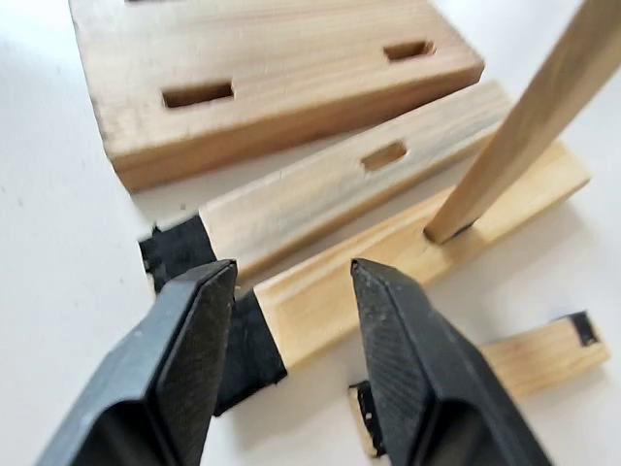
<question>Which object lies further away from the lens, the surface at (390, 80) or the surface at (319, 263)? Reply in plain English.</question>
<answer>Of the surface at (390, 80) and the surface at (319, 263), the one with the larger depth is the surface at (390, 80).</answer>
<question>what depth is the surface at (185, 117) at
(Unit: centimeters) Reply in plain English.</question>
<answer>The distance from the camera to the surface at (185, 117) comes out to 14.8cm.</answer>
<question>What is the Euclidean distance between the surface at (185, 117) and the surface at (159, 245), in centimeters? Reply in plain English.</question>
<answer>The surface at (185, 117) and the surface at (159, 245) sit about 6.6cm from each other.</answer>
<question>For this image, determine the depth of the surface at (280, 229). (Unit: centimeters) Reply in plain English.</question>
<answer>The z-distance from the camera to the surface at (280, 229) is 13.5cm.</answer>
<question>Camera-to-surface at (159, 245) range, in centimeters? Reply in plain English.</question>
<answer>From the lens, the surface at (159, 245) is about 13.2cm away.</answer>
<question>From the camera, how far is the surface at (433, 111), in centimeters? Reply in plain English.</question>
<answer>Along the camera's viewing axis, the surface at (433, 111) is 17.4cm out.</answer>
